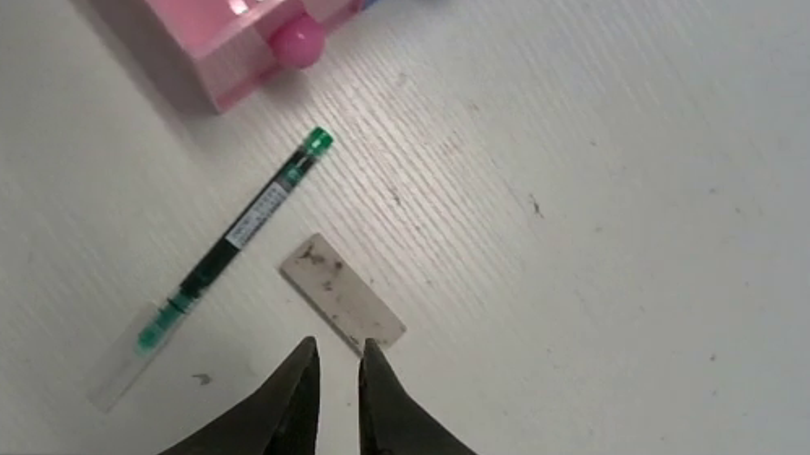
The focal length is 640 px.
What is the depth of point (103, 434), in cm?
25.7
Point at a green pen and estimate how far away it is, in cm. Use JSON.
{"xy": [237, 249], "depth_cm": 25.4}
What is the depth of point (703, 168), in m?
0.28
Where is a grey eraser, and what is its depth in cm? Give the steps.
Pixel: (344, 291)
Edge pixels: (296, 249), (386, 347)
Span in the image = √((386 - 296)² + (347 - 249)²) = 133 px
Actual span ≈ 5.4 cm
Depth = focal length · actual span / span in the image = 640 · 5.4 / 133 = 26.0 cm
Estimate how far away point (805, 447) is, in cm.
29.8
